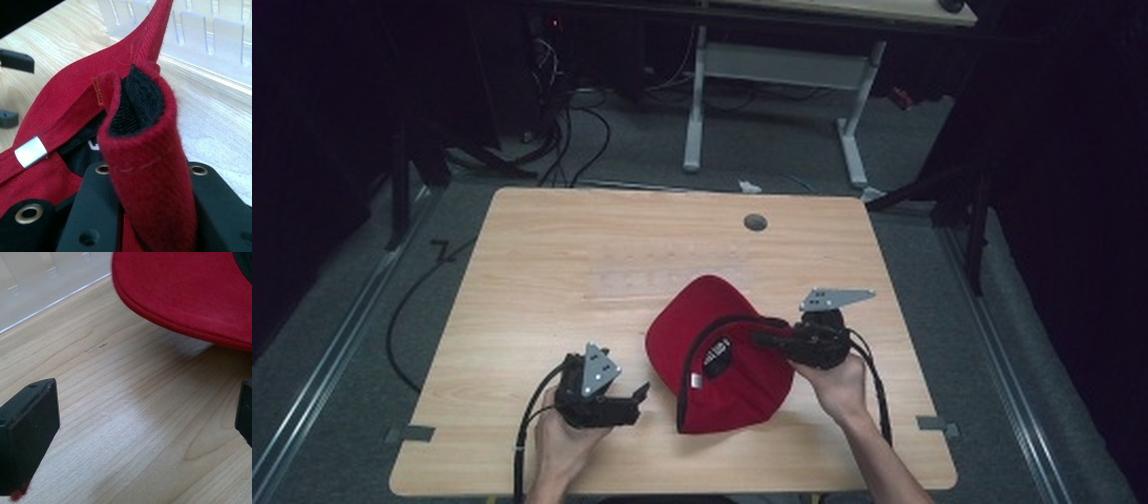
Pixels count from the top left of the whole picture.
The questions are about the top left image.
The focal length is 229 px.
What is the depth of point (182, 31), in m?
0.26
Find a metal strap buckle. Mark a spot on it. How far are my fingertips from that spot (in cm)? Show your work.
Where the fingertips would meet: at (137, 139), depth ≈ 11.2 cm
Metal strap buckle: at (30, 152), depth ≈ 21.5 cm
Ahead = object depth - fingertip depth = 21.5 - 11.2 = 10.3 cm
Right of the fingertips ≈ -9.3 cm
Down from the fingertips ≈ 1.9 cm
Straight-line distance = √(ahead² + right² + down²) = √(10.3² + (-9.3)² + 1.9²) = 14.0 cm
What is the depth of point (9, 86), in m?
0.37
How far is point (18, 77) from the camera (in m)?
0.38
